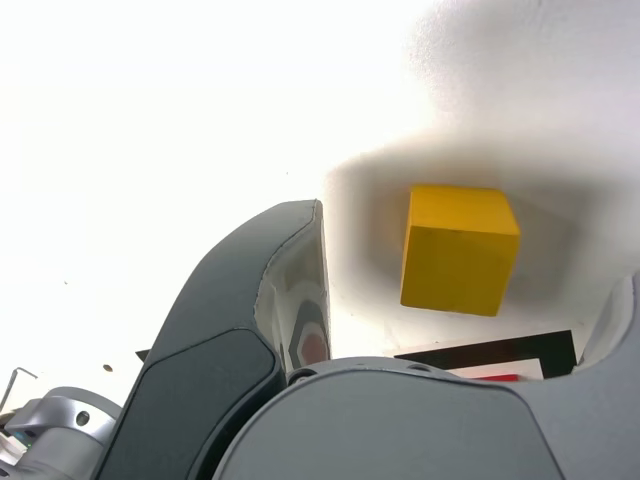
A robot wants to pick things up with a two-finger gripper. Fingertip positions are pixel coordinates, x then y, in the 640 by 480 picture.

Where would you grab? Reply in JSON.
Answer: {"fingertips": [[367, 197], [545, 227]]}

